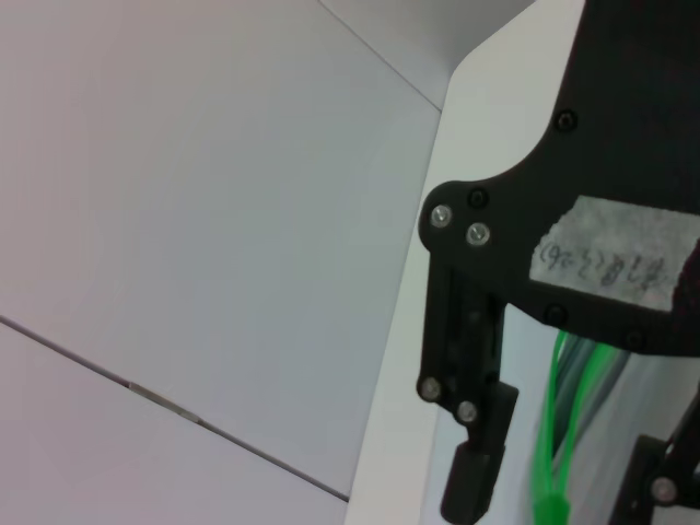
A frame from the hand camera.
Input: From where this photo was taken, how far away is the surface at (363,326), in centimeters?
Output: 48.8 centimetres
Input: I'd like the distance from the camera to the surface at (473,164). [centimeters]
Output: 49.8 centimetres
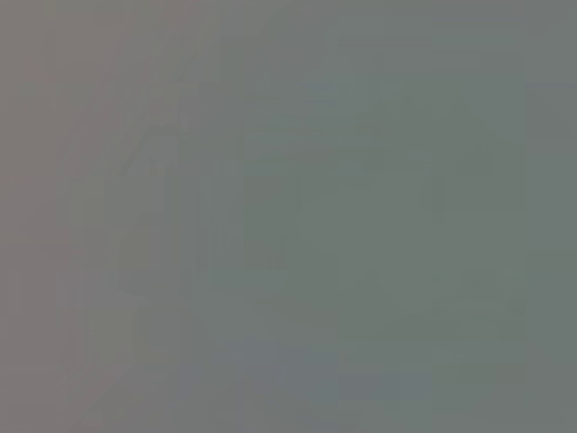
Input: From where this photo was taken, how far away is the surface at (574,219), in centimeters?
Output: 30.6 centimetres
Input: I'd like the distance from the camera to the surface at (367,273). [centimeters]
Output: 28.8 centimetres
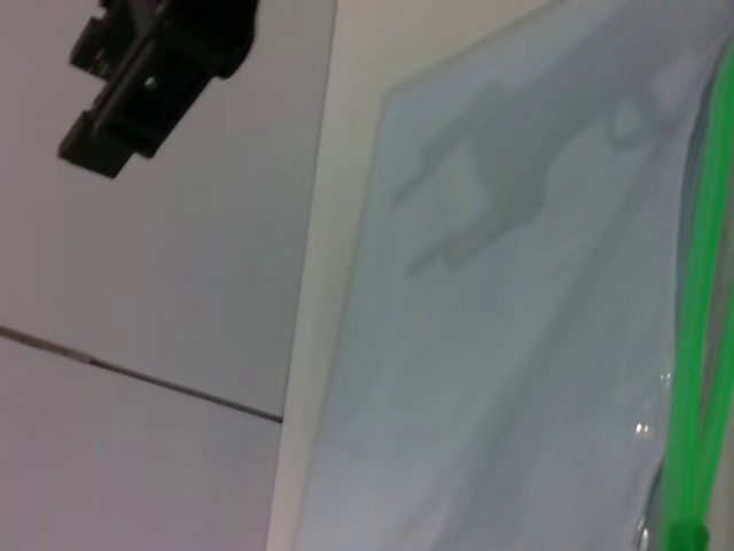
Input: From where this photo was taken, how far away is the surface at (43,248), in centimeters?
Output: 34.2 centimetres
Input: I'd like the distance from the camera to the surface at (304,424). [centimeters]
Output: 41.1 centimetres
